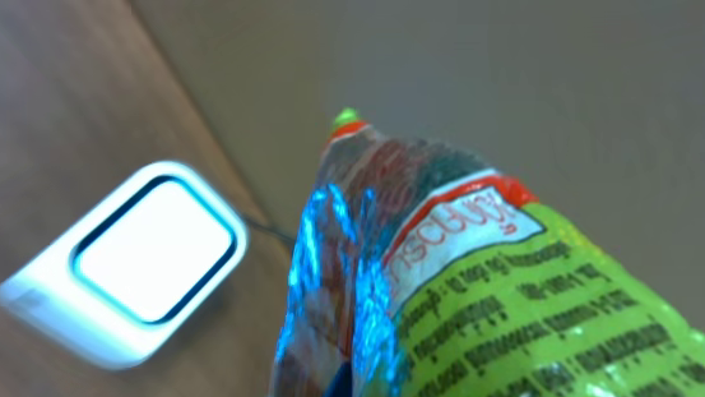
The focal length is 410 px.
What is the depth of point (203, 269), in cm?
27.8
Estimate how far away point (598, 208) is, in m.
0.242
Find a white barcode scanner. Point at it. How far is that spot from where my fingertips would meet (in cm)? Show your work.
Where the fingertips would meet: at (371, 381), depth: about 9.5 cm
White barcode scanner: at (116, 282), depth: about 24.8 cm
Ahead = object depth - fingertip depth = 24.8 - 9.5 = 15.3 cm
Right of the fingertips: about -15.4 cm
Down from the fingertips: about -0.2 cm
Total distance = sqrt(ahead^2 + right^2 + down^2) = sqrt(15.3^2 + (-15.4)^2 + (-0.2)^2) = 21.7 cm
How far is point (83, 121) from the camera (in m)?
0.307
